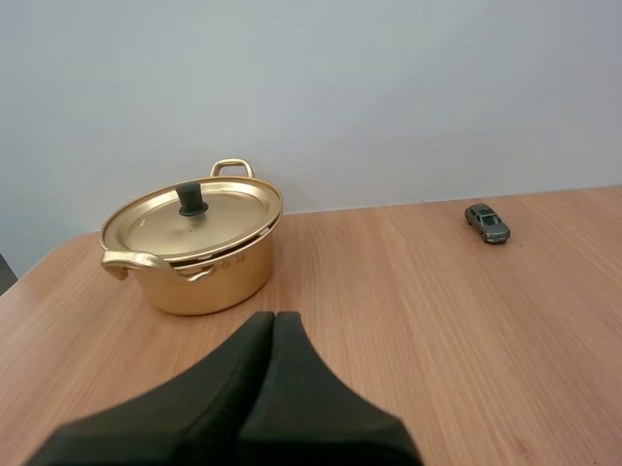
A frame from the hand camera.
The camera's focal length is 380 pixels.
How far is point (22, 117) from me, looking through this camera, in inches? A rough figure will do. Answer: 17 in
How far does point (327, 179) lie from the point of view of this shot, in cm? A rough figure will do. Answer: 48 cm
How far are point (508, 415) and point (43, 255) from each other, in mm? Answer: 600 mm
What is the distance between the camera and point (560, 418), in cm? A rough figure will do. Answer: 23 cm
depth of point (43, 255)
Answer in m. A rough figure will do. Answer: 0.54 m
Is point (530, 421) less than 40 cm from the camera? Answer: yep
